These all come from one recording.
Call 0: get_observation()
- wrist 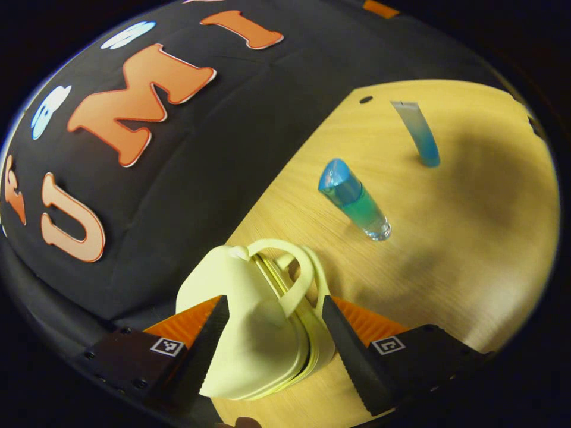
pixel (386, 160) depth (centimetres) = 33.5
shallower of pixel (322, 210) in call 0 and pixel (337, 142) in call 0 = pixel (322, 210) in call 0
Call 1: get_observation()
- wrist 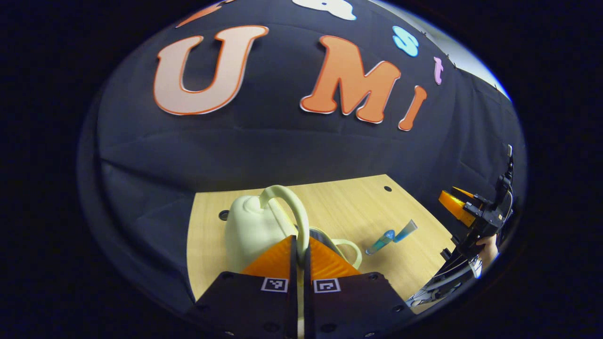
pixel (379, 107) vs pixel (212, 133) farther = pixel (379, 107)
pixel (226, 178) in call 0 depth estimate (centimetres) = 52.9
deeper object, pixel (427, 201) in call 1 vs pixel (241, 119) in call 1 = pixel (427, 201) in call 1
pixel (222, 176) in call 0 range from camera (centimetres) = 52.0
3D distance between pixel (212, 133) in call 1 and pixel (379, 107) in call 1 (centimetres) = 41.8
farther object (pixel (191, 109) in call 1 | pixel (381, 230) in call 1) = pixel (381, 230) in call 1
